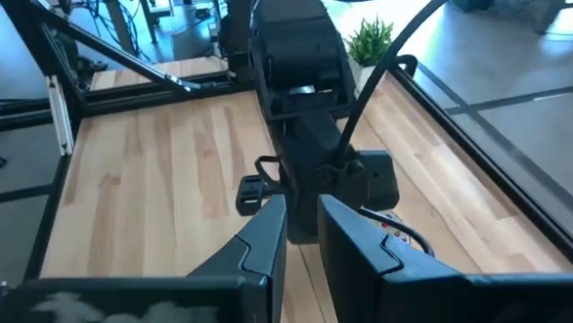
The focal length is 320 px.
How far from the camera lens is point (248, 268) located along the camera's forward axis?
6.0 centimetres

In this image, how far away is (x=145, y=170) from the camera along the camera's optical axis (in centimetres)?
56.9

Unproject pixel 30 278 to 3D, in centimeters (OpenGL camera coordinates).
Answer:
(-35.4, -16.2, -42.9)

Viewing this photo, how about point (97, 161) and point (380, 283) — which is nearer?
point (380, 283)

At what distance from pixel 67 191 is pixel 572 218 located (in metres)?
2.010

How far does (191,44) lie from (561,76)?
2.852 m

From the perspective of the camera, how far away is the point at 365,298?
0.230 feet

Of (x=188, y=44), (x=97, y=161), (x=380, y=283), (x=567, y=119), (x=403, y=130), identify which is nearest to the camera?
(x=380, y=283)

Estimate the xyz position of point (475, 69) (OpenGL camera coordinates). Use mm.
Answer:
(1470, 719, -2489)

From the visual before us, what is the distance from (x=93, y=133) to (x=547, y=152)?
2255mm

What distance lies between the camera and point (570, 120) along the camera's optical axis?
2.048 m

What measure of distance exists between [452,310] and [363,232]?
3.5cm

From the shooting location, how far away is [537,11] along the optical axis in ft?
9.934

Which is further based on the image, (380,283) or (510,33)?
(510,33)

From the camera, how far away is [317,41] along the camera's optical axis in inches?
10.05

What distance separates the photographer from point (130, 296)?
33 millimetres

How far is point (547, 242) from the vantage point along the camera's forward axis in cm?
47.6

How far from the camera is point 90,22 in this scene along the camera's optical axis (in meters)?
1.633

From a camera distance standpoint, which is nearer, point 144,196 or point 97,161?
point 144,196

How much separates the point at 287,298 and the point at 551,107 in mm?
2541

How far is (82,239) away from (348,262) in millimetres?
518

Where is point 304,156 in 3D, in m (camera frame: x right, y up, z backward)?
(0.013, 0.004, -0.240)

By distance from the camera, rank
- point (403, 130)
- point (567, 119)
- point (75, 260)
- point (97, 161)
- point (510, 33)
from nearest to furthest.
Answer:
point (75, 260), point (97, 161), point (403, 130), point (567, 119), point (510, 33)
